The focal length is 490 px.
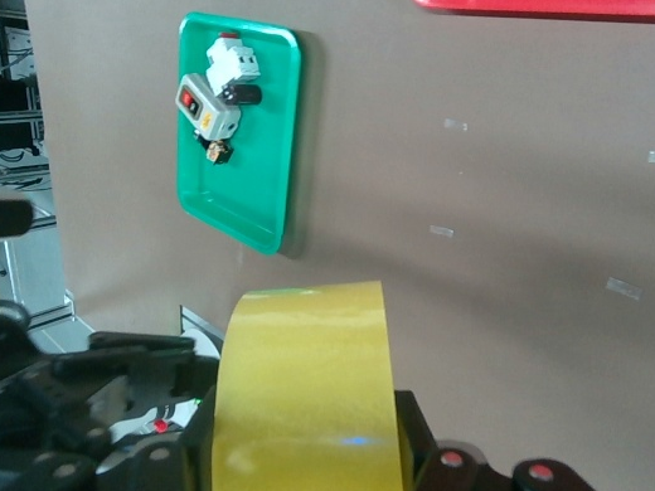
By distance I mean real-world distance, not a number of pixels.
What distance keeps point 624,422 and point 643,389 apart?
4.6cm

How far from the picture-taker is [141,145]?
993 millimetres

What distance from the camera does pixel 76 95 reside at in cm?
112.7

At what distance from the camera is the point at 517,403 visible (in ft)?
1.897

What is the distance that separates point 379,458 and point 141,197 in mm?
1021

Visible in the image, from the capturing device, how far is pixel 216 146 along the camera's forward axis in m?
0.784

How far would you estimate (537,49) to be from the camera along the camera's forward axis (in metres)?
0.467

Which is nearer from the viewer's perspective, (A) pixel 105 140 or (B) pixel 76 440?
(B) pixel 76 440

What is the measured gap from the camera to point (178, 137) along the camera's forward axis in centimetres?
84.5

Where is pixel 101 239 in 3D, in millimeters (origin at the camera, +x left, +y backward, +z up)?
(557, -1224, 15)

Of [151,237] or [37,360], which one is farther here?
[151,237]

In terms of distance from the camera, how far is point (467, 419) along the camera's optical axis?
63.2 centimetres

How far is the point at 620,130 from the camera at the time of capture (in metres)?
0.438

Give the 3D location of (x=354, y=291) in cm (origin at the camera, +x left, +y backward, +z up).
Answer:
(-0.9, -15.9, -1.5)

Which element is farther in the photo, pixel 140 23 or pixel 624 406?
pixel 140 23

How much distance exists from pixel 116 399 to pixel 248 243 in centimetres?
54.7

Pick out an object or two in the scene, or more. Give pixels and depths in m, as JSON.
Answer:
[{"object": "green tray", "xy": [257, 203], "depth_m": 0.793}]

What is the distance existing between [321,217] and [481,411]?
340 millimetres
